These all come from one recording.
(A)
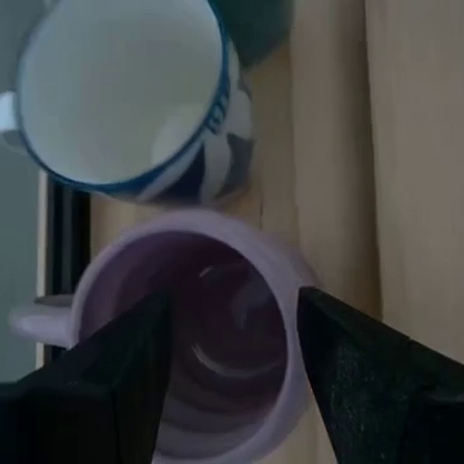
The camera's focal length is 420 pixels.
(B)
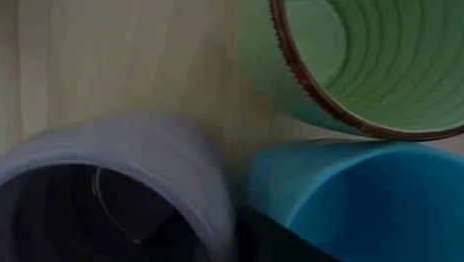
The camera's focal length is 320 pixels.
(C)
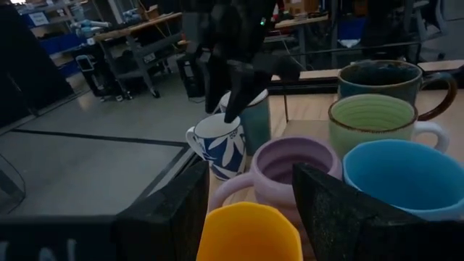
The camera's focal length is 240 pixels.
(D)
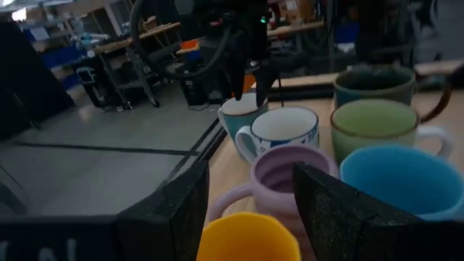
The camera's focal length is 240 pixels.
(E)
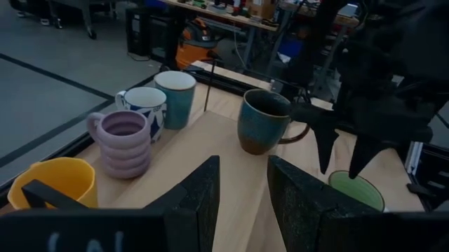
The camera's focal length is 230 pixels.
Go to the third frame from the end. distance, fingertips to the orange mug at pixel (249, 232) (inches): 4.6
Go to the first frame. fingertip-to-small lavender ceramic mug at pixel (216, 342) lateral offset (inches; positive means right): -0.2
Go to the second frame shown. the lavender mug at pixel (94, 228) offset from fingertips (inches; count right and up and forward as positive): (-2.3, -1.1, +1.6)
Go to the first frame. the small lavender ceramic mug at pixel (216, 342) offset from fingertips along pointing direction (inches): 1.8
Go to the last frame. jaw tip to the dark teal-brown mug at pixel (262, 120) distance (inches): 12.2
